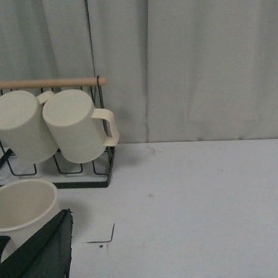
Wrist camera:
Input: Please say if the cup at pixel [18, 204] is on the left or right of the tool.
Output: left
Input: Give me the range from the camera to the cup at pixel [18, 204].
Output: 0.405 metres
